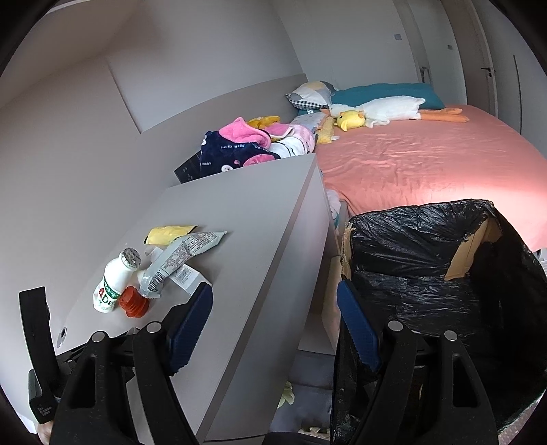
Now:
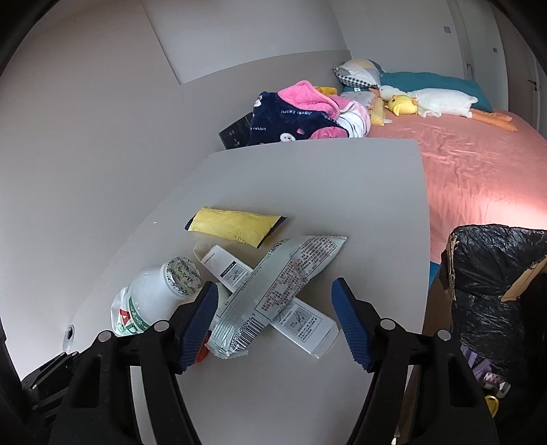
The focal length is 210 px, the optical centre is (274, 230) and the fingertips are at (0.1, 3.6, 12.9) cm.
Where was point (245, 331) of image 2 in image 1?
[155, 279]
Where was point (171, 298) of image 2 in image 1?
[126, 271]
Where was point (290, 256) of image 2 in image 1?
[182, 241]
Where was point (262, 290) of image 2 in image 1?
[165, 259]
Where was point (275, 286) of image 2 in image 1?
[172, 256]
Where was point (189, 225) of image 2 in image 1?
[146, 240]
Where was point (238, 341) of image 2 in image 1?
[151, 285]
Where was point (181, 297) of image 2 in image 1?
[131, 269]
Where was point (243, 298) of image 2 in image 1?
[156, 264]
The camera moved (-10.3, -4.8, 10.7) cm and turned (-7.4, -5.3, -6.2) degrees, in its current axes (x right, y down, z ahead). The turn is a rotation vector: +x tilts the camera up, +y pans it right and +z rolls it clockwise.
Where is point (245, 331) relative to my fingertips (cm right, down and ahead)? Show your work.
Same point in image 1: (155, 279)
Lens distortion: large, but it has little effect on this depth
Without the rotation = (155, 279) rotated by (7.4, 5.3, 6.2) degrees = (178, 238)
Disparity in y = 238 − 331 = -93 px
Pixels from centre = 238 − 230 = 8 px
Depth = (focal length × move down − pixels from centre × move ahead) ÷ disparity = (210 × (-4.8) − 8 × 10.7) ÷ (-93) = (-1008 − 85.6) ÷ (-93) = -1093.6 ÷ (-93) = 11.8 cm
Right of the camera ≈ -1.8 cm
Down from the camera ≈ 6.2 cm
From the fingertips = (right, down, depth) − fingertips = (-1.8, 6.2, 11.8) − (0.1, 3.6, 12.9) = (-1.9, 2.6, -1.1) cm
Is that point where the fingertips would close? no
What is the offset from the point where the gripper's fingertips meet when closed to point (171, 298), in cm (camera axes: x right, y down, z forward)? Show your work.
Same point in image 1: (126, 271)
Lens distortion: large, but it has little effect on this depth
Without the rotation = (126, 271) rotated by (7.4, 5.3, 6.2) degrees = (153, 228)
Disparity in y = 228 − 298 = -70 px
Pixels from centre = 228 − 230 = -2 px
Depth = (focal length × move down − pixels from centre × move ahead) ÷ disparity = (210 × (-4.8) − (-2) × 10.7) ÷ (-70) = (-1008 − (-21.4)) ÷ (-70) = -986.6 ÷ (-70) = 14.1 cm
Right of the camera ≈ -7.9 cm
Down from the camera ≈ 5.2 cm
From the fingertips = (right, down, depth) − fingertips = (-7.9, 5.2, 14.1) − (0.1, 3.6, 12.9) = (-8.0, 1.6, 1.2) cm
Is that point where the fingertips would close? no
